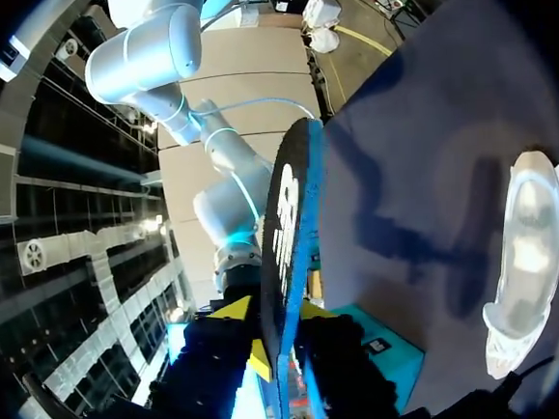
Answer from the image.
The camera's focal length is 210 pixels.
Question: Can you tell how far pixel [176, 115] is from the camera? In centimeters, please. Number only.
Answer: 37.4

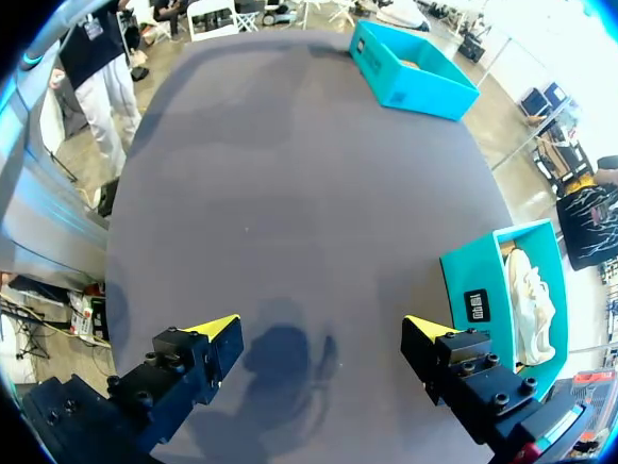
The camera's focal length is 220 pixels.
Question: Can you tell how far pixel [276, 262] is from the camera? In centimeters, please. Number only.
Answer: 34.1

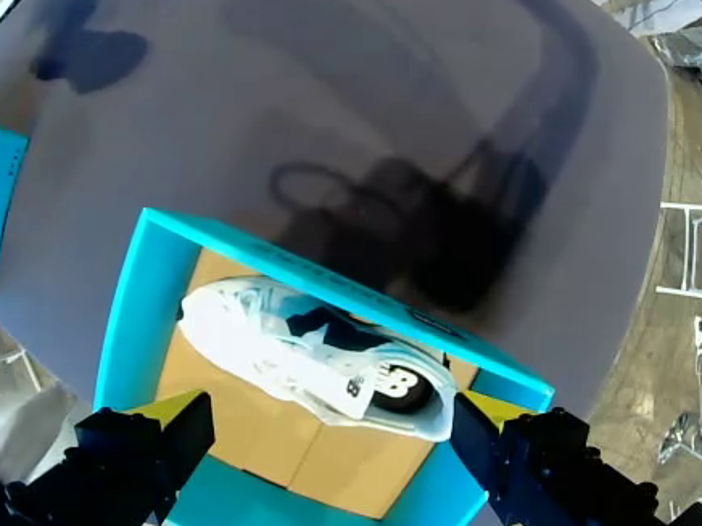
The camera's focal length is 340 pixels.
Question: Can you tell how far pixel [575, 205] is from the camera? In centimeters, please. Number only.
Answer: 38.0

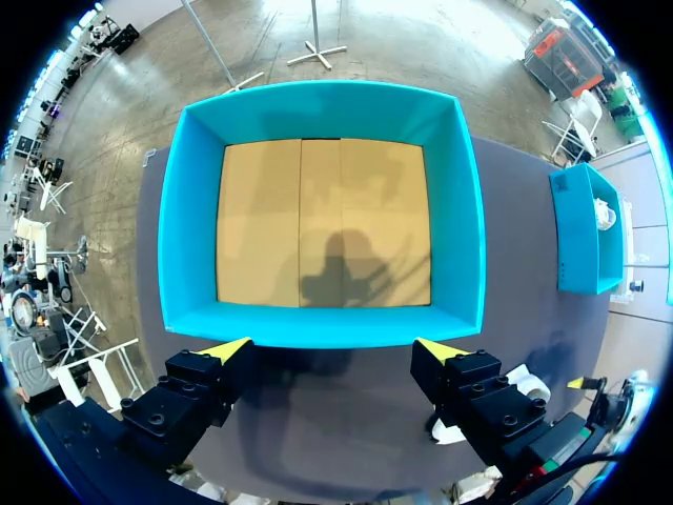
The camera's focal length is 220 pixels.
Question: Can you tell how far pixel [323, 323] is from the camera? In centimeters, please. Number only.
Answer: 26.6

